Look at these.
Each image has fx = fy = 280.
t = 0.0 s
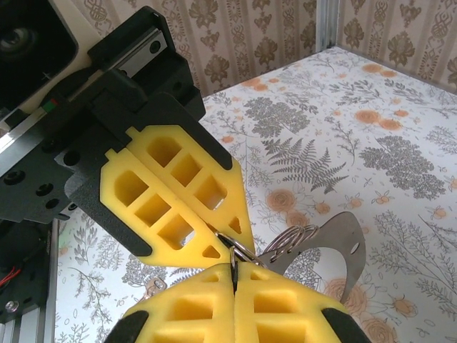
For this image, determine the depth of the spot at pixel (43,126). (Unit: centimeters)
The distance from the camera to the spot at pixel (43,126) comes out to 9.8 cm.
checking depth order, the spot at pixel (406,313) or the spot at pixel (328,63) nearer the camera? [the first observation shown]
When the spot at pixel (406,313) and the spot at pixel (328,63) are compared by distance to the camera, the closer is the spot at pixel (406,313).
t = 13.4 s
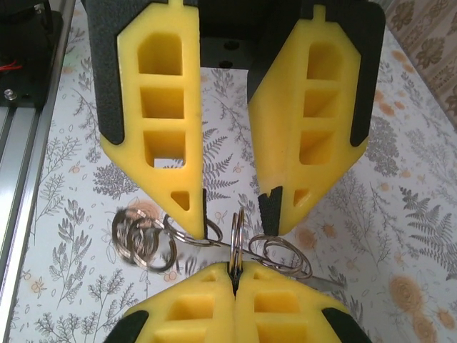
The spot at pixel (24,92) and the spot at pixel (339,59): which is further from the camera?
Of the spot at pixel (24,92) and the spot at pixel (339,59), the more remote from the camera is the spot at pixel (24,92).
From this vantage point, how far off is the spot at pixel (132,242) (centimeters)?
Relative to the camera, the spot at pixel (132,242) sits at a depth of 30.7 cm.
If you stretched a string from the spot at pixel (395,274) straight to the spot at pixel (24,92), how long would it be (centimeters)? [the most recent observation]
The distance of the spot at pixel (395,274) from the spot at pixel (24,92) is about 54.0 cm.
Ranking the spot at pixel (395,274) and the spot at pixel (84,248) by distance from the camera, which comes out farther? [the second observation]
Comparing how far the spot at pixel (395,274) and the spot at pixel (84,248) are from the camera, the farther is the spot at pixel (395,274).
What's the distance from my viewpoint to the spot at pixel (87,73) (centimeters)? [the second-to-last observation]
Seen from the camera, the spot at pixel (87,73) lies at a depth of 11.6 cm.
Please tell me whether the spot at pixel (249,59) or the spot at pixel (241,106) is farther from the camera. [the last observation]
In terms of distance to the camera, between the spot at pixel (249,59) and the spot at pixel (241,106) the larger belongs to the spot at pixel (241,106).
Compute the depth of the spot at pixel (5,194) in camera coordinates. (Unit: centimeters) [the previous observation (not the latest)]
Relative to the camera, the spot at pixel (5,194) sits at a depth of 9.9 cm.
